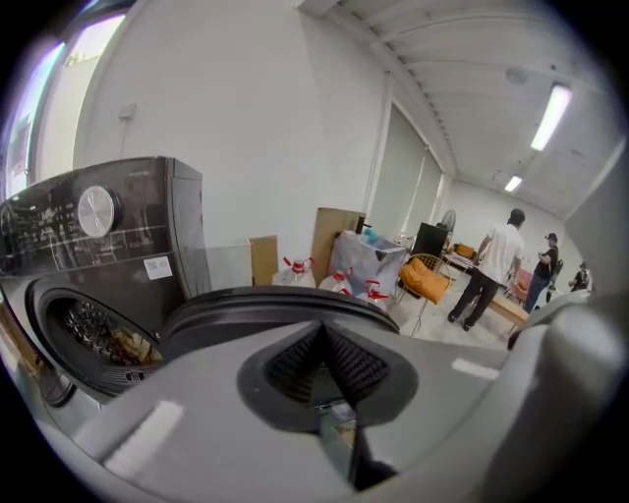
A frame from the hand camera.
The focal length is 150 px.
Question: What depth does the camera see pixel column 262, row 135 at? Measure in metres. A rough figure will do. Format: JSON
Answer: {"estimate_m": 0.7}

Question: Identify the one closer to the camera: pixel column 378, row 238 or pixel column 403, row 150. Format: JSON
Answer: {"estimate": "pixel column 378, row 238"}

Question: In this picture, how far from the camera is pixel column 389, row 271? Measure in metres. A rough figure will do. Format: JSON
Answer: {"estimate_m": 1.1}

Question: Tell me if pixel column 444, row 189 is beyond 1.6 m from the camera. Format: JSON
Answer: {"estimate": true}

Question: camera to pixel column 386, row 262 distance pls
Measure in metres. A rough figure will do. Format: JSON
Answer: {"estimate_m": 1.0}

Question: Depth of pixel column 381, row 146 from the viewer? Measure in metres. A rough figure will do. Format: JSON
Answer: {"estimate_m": 1.2}

